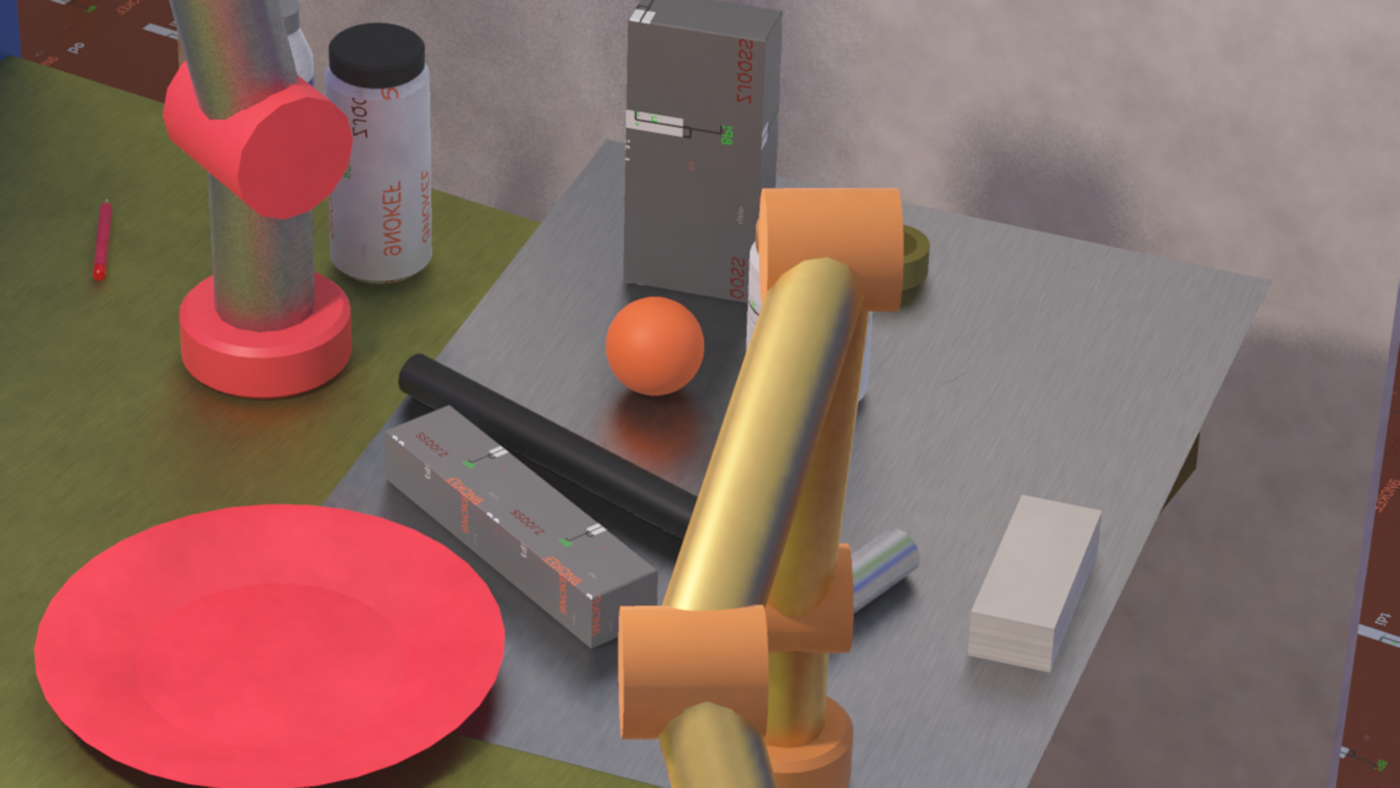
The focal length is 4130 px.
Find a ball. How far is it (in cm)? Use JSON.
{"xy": [654, 346], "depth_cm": 235.3}
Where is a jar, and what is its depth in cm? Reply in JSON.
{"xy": [381, 153], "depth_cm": 242.6}
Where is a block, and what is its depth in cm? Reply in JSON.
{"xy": [1034, 583], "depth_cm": 220.0}
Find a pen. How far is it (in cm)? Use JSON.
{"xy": [102, 241], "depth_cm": 250.0}
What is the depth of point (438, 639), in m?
2.178
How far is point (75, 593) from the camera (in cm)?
219.0
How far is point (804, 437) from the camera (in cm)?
173.5
